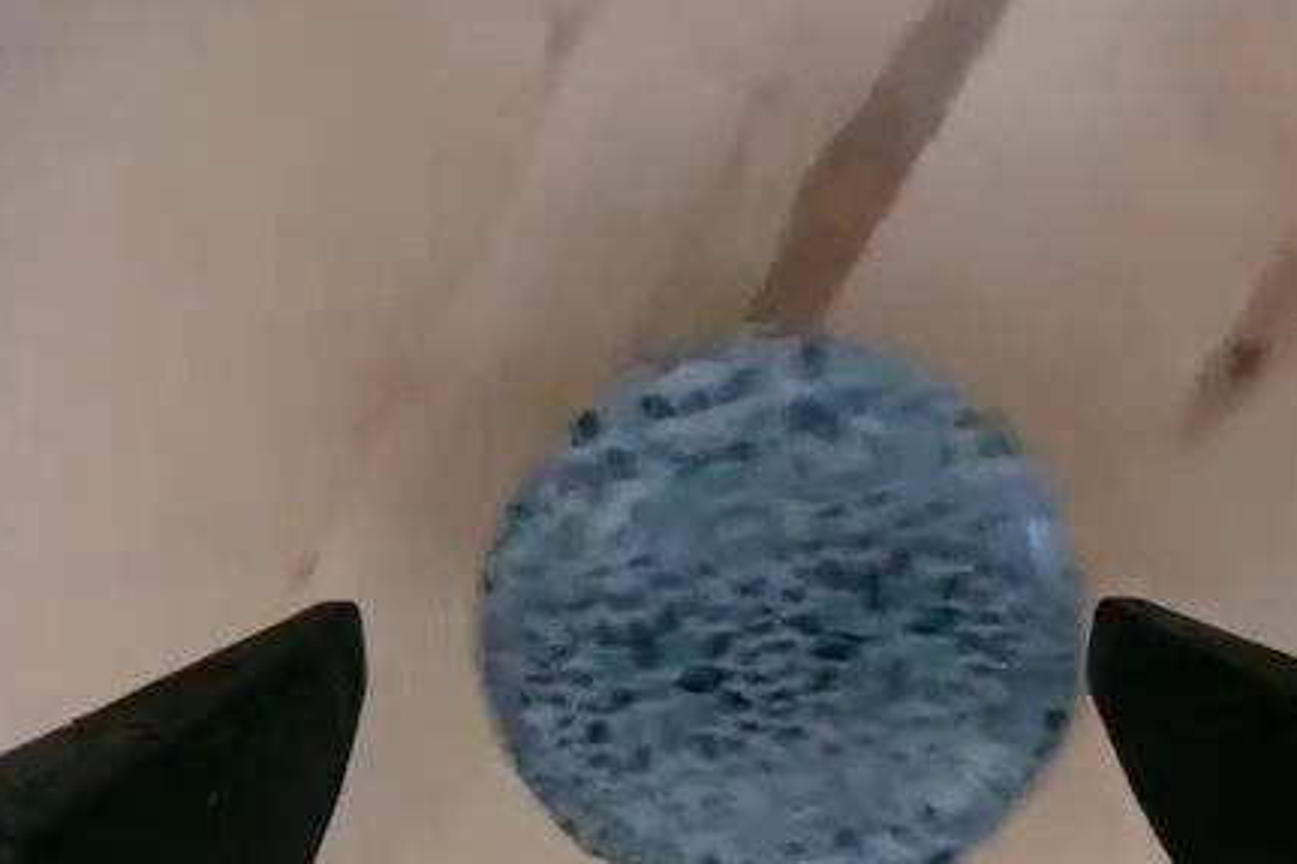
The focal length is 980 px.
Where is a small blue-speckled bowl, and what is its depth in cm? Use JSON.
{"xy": [777, 624], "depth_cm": 9.4}
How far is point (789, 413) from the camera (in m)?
0.092
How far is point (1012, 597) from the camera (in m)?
0.094
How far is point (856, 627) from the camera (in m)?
0.094
